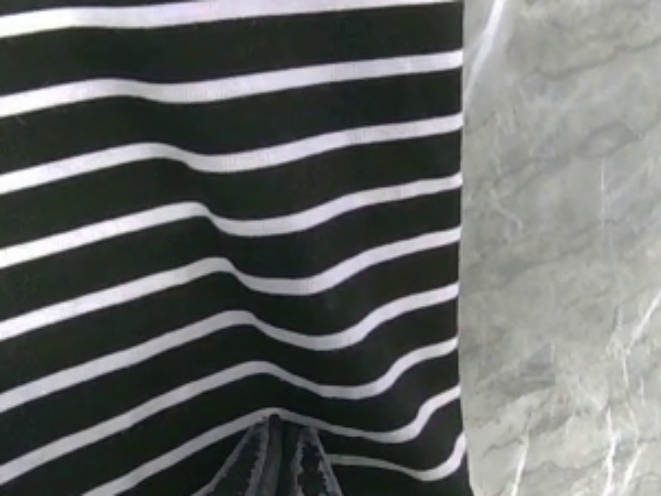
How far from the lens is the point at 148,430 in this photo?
0.139 meters

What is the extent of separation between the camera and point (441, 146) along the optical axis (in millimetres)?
142

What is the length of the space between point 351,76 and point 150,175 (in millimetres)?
34

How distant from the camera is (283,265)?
0.445 feet

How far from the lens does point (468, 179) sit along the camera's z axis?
154 mm

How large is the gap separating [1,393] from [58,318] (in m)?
0.014

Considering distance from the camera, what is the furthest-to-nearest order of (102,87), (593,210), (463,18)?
(593,210)
(463,18)
(102,87)

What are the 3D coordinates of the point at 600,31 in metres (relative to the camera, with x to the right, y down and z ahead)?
(0.047, -0.038, 0.157)

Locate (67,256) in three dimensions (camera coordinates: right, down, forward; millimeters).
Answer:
(-39, 1, 127)

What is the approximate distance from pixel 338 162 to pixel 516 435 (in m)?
0.073

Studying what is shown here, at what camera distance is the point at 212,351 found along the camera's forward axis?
141mm

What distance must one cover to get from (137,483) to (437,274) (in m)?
0.062

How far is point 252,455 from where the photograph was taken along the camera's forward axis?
123 millimetres

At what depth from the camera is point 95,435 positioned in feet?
0.445

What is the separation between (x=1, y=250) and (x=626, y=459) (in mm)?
137

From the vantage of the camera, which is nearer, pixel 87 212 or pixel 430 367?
pixel 87 212

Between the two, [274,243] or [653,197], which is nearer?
[274,243]

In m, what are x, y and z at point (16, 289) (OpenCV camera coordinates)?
(-0.046, 0.006, 0.125)

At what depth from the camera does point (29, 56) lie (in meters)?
0.119

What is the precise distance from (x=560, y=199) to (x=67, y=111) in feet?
0.293

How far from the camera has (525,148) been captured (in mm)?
157

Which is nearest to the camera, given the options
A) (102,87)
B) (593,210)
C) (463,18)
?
(102,87)

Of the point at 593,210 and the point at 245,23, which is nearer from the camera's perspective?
the point at 245,23
